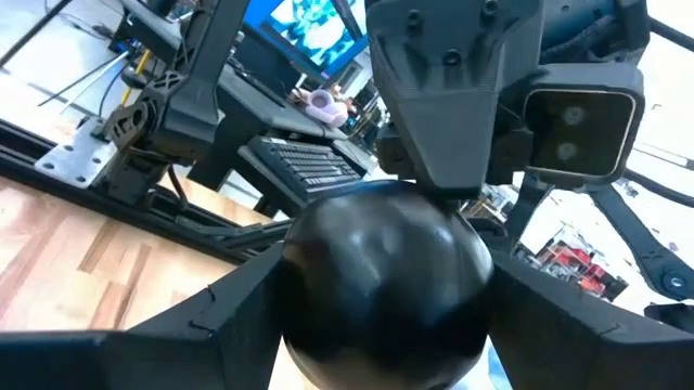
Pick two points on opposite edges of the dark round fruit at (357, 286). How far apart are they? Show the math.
Actual span ≈ 5.0 cm
Edge pixels: (282, 286), (487, 286)
Span in the image = 487 − 282 = 205 px
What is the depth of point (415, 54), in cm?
12.1
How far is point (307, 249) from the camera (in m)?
0.083
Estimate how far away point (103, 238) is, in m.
0.370
